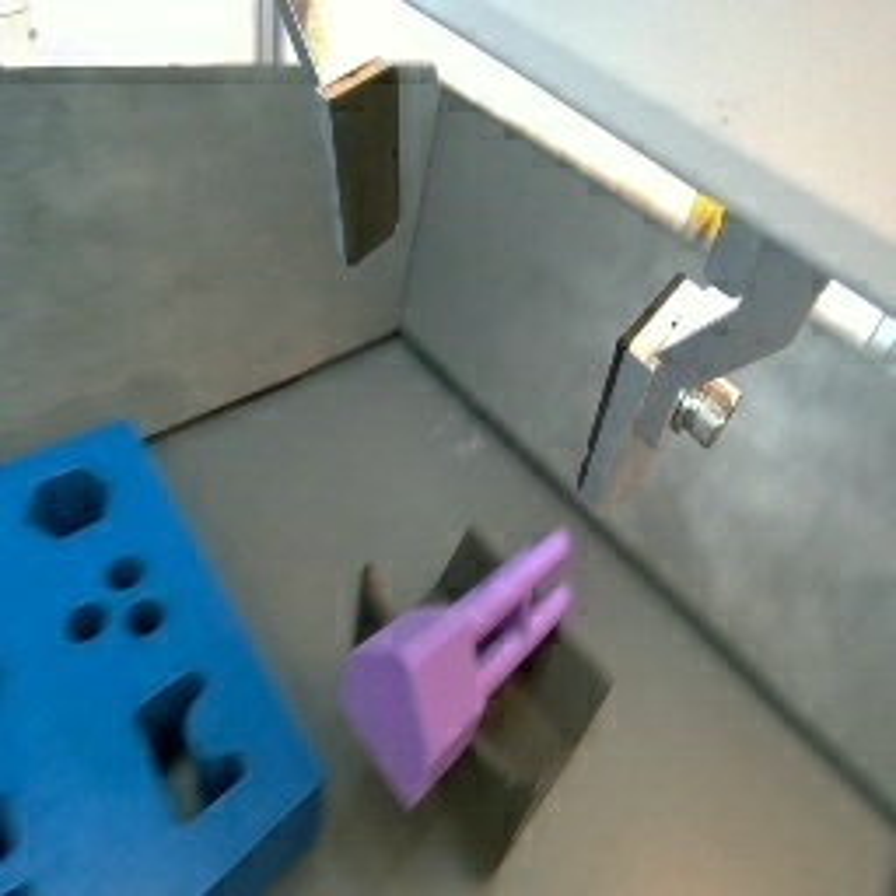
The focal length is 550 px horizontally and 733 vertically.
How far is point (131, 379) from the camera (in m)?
0.40
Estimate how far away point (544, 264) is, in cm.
52.0
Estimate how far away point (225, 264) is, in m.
0.45
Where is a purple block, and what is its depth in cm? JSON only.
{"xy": [414, 694], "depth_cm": 22.5}
